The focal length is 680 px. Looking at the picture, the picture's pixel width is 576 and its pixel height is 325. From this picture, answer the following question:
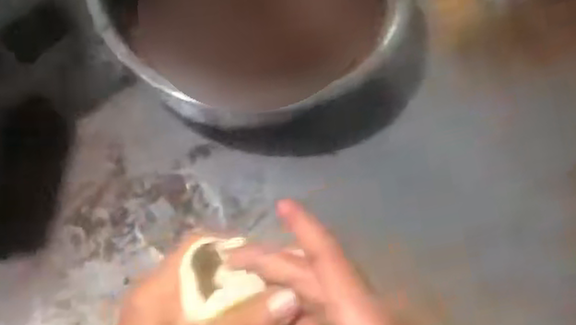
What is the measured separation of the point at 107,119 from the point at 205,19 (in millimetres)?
171

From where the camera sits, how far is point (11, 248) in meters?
0.683

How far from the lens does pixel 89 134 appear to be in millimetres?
775

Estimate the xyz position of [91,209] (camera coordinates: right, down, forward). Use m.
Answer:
(-0.215, 0.051, 0.729)

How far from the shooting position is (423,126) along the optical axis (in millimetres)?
876

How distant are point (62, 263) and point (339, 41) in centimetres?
40.7

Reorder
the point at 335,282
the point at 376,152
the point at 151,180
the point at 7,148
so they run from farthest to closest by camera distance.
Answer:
the point at 376,152 > the point at 151,180 > the point at 7,148 > the point at 335,282

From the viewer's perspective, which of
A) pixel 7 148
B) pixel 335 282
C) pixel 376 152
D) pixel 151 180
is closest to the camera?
pixel 335 282

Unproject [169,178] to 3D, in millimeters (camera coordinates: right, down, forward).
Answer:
(-135, 18, 759)

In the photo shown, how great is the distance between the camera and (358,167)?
0.843 m

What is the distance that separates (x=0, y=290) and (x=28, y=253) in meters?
0.045

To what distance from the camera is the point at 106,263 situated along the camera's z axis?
2.324ft

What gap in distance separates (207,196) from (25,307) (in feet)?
0.736

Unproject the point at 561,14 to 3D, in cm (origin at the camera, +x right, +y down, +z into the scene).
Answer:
(36.9, -20.1, 93.5)

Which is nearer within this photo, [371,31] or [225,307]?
[225,307]

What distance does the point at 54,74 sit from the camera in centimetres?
74.8

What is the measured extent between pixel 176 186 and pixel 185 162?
30 mm

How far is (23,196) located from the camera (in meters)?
0.704

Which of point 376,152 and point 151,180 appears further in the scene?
point 376,152

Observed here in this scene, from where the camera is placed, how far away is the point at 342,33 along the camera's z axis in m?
0.813

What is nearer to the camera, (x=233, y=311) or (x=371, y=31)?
(x=233, y=311)

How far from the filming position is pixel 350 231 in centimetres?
84.3

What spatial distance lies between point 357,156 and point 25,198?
39.2cm
